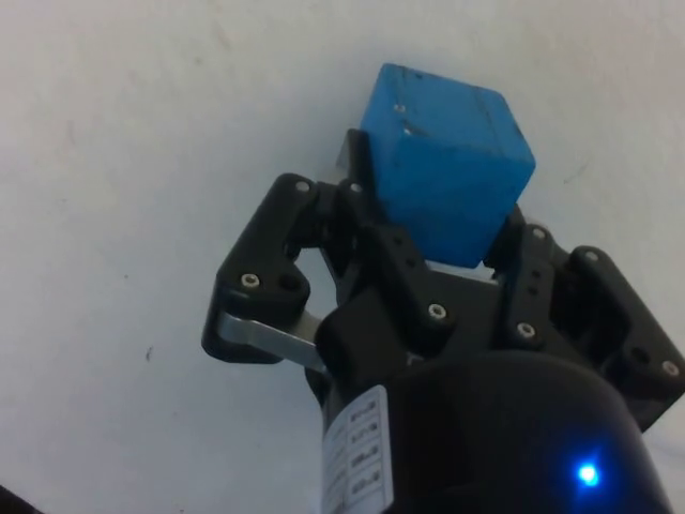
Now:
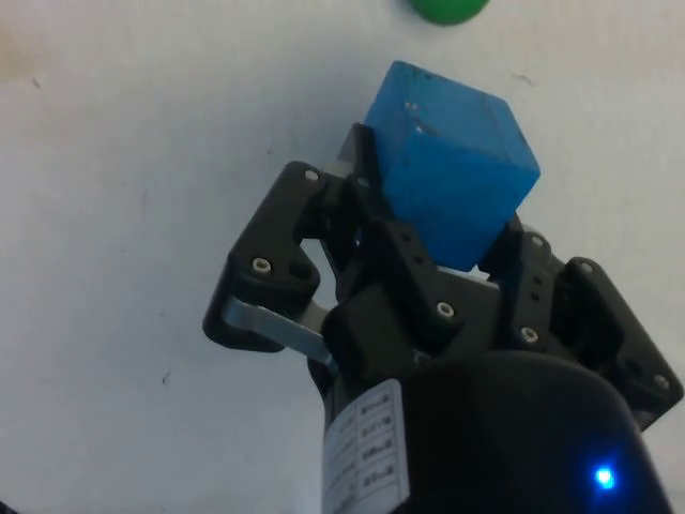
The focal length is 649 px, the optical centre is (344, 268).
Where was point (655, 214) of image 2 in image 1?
out of view
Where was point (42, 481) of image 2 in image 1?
[48, 473]
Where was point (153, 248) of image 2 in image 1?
[97, 195]
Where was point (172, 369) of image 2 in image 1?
[153, 344]
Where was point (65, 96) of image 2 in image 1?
out of view
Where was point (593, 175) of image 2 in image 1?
[623, 59]
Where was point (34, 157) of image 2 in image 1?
out of view
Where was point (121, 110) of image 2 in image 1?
[21, 20]
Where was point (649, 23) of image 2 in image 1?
out of view
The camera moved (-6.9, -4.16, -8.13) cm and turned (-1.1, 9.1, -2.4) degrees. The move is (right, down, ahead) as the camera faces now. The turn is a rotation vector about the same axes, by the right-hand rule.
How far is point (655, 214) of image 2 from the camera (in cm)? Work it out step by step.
In image 1: out of view, so can't triangulate
Depth ≈ 42.9 cm
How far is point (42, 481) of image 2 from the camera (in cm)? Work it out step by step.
In image 1: (48, 473)
Lens distortion: small
Without the rotation = (48, 473) rotated by (1.1, -9.1, 2.4) degrees = (-94, 462)
Disparity in x = -94 - 42 = -136 px
Pixels from centre = -94 - 344 = -438 px
Depth = (focal length × move right - pixels from centre × move ahead) / disparity = (649 × (-6.9) - (-438) × (-8.13)) / (-136) = (-4478.1 - 3560.94) / (-136) = -8039.04 / (-136) = 59.1 cm
